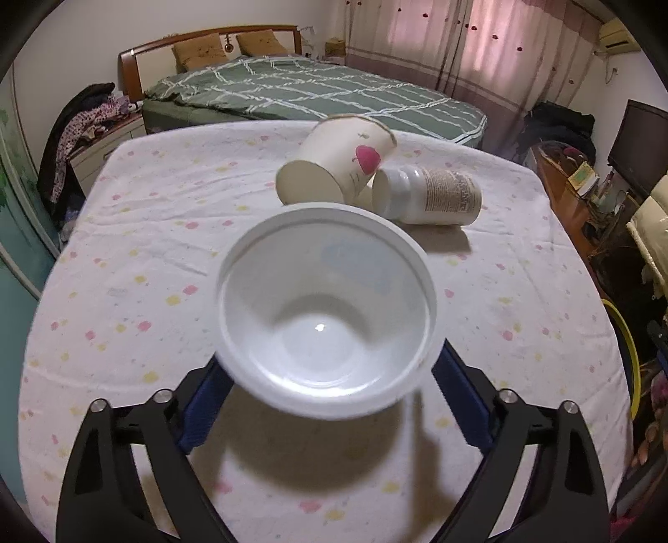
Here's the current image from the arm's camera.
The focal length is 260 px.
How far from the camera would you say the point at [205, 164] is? 22 cm
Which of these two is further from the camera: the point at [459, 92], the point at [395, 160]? the point at [459, 92]
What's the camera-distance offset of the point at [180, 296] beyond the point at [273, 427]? 3 cm
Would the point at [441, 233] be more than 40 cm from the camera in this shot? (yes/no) no
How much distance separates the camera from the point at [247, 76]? 134 cm
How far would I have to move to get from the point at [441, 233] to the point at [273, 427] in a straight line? 19 cm
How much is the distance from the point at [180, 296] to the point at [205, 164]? 15 cm
